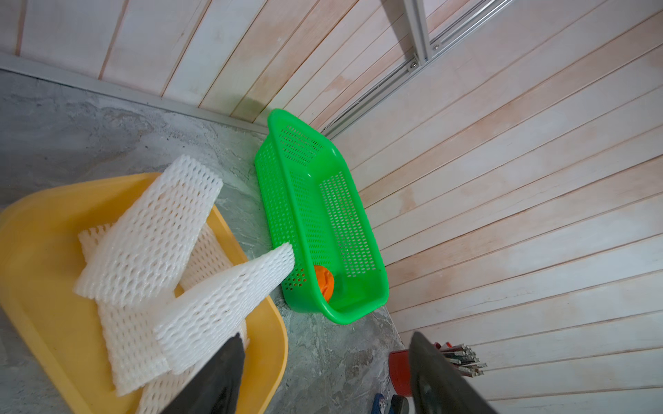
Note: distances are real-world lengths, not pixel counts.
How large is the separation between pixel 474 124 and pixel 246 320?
64.6cm

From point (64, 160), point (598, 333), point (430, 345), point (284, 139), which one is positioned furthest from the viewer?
point (598, 333)

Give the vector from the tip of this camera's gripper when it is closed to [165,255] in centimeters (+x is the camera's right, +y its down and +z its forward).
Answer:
(-13.8, -1.5, 10.4)

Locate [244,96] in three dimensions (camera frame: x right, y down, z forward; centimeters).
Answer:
(-16.0, -21.3, 45.9)

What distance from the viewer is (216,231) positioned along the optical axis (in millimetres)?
267

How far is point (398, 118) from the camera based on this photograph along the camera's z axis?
660mm

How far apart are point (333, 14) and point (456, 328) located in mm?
765

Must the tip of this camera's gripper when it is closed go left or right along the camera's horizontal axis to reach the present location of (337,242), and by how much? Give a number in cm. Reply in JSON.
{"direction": "right", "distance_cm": 2.8}

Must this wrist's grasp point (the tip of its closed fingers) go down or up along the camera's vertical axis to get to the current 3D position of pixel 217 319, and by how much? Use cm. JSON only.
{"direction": "down", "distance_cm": 3.5}

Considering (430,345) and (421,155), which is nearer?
(430,345)

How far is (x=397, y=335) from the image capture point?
63.8 cm

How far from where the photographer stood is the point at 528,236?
0.558 meters

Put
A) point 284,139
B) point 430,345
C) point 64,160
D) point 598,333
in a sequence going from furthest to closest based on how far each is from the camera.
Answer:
point 598,333 > point 284,139 > point 64,160 > point 430,345

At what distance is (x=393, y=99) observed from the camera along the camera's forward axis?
25.94 inches

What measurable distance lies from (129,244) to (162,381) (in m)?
0.114

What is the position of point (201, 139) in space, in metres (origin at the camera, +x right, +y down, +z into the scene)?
(-0.201, -0.110, 0.377)

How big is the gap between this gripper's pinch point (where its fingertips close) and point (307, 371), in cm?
31.8

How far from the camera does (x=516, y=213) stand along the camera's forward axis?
565 millimetres

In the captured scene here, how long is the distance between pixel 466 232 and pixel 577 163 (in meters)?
0.256

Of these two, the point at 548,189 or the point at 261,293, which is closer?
the point at 261,293

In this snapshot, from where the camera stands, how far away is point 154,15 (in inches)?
10.97

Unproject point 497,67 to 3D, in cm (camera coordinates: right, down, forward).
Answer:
(40.5, -31.9, 54.8)

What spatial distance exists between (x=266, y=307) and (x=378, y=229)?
0.511 metres

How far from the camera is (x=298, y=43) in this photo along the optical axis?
16.23 inches

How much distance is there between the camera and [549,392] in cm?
57.2

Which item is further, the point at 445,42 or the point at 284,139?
the point at 445,42

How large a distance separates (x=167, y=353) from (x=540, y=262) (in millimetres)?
737
